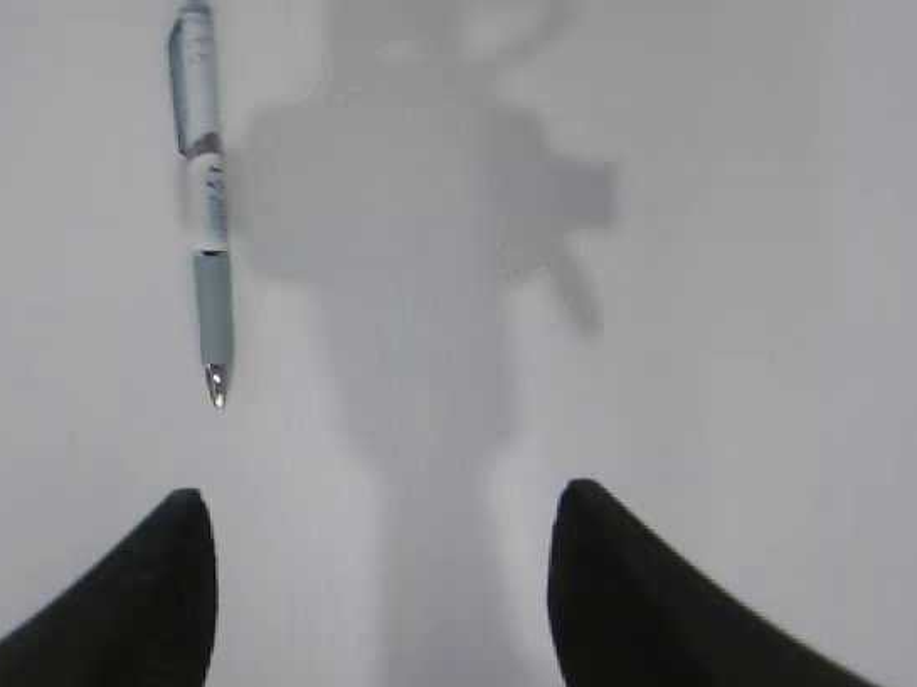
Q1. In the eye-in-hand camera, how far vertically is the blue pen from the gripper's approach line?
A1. 1.0 cm up

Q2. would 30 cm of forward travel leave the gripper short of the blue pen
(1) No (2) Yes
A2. 1

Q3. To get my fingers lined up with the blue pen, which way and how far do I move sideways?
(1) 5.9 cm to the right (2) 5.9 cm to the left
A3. 2

